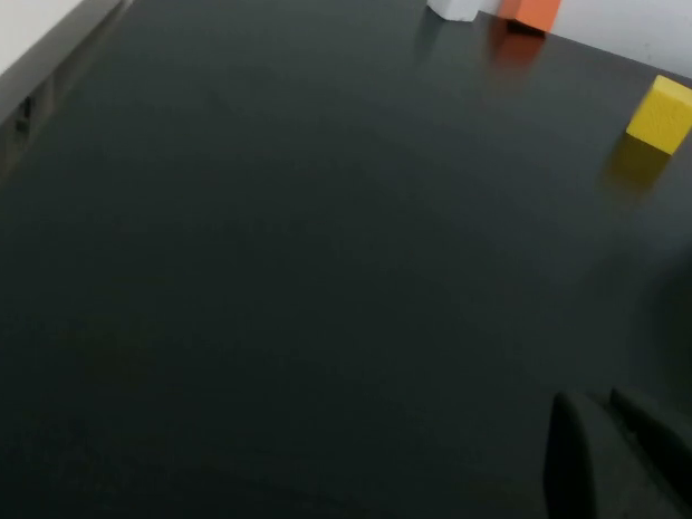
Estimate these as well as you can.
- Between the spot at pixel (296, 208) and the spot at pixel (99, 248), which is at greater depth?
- The spot at pixel (296, 208)
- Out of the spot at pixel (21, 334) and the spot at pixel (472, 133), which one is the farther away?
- The spot at pixel (472, 133)
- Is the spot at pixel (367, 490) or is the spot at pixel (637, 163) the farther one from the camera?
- The spot at pixel (637, 163)
